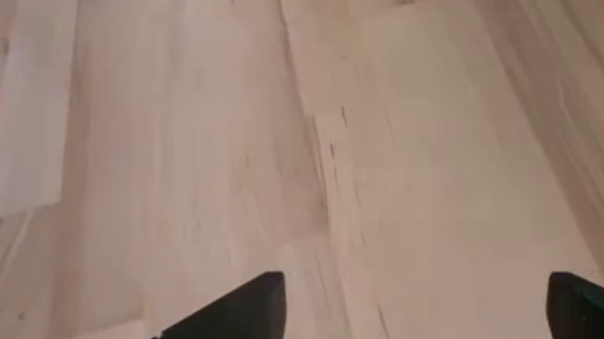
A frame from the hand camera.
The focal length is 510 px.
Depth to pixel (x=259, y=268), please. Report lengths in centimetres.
roughly 24.4 cm
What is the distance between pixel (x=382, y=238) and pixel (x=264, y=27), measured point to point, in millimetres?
roughly 166 mm
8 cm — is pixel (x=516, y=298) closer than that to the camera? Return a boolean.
false
